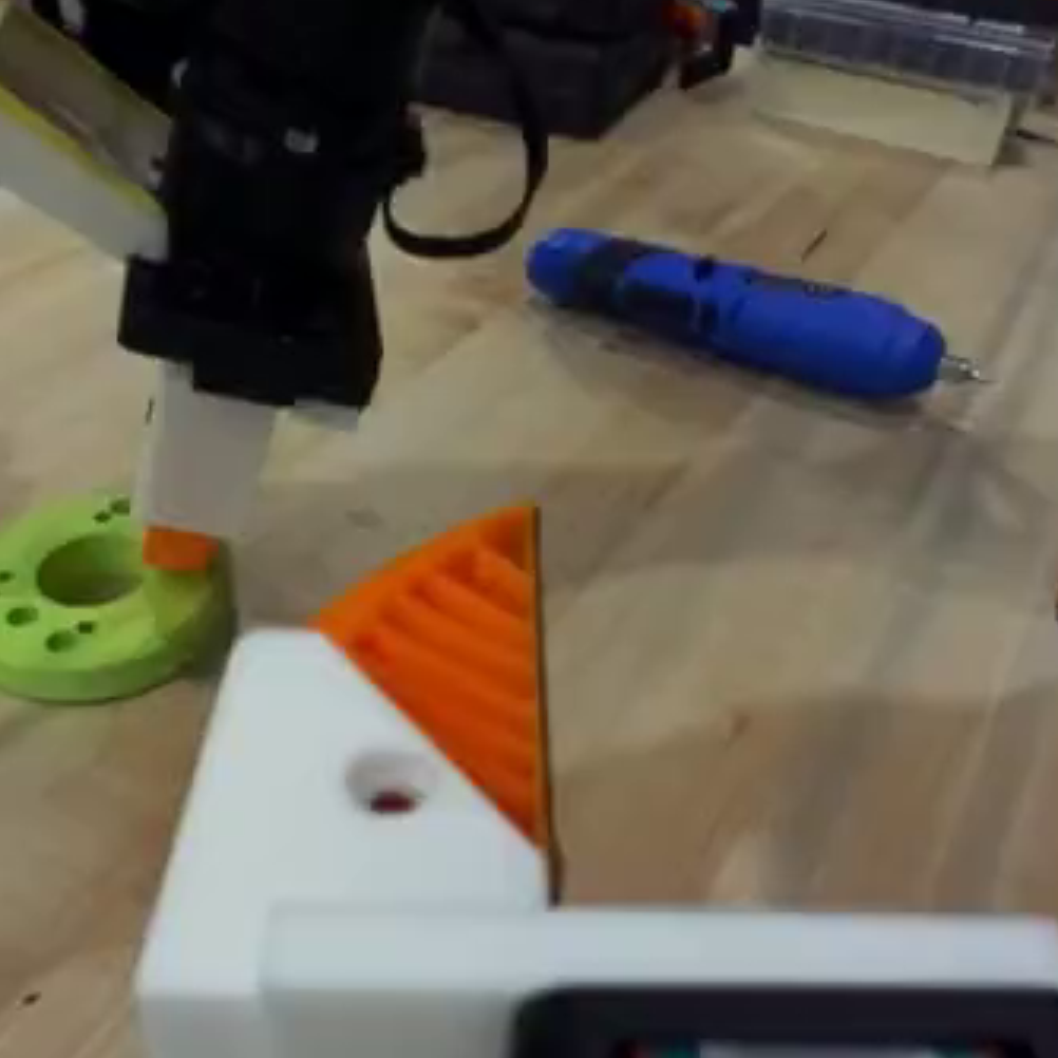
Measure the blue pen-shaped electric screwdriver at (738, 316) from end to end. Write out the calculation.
Actual size ≈ 23.1 cm
Edge pixels: (530, 269), (984, 373)
Size in the image = √((984 − 530)² + (373 − 269)²) = 466 px
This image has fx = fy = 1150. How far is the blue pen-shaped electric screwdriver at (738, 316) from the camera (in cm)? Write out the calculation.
Distance from the camera = focal length × actual size / size in the image = 1150 × 23.1 / 466 = 57.0 cm
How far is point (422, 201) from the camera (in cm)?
69.5
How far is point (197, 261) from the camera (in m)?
0.283
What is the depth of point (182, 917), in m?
0.130
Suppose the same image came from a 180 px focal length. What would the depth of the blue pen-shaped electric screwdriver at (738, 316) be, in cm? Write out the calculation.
Distance from the camera = focal length × actual size / size in the image = 180 × 23.1 / 466 = 8.9 cm
